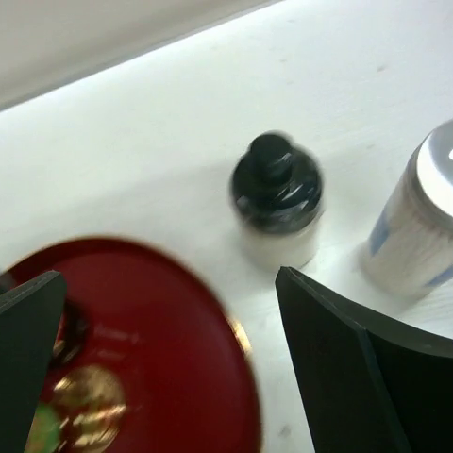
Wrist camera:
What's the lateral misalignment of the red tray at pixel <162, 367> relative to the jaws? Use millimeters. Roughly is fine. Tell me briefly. Something like 11 mm left.
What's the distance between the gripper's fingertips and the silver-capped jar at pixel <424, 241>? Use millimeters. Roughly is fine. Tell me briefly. Close to 135 mm.
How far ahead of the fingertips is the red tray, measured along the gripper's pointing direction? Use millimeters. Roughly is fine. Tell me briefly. Approx. 30 mm.
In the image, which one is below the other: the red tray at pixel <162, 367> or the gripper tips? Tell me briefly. In the image, the red tray at pixel <162, 367> is below the gripper tips.
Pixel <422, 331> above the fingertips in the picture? No.
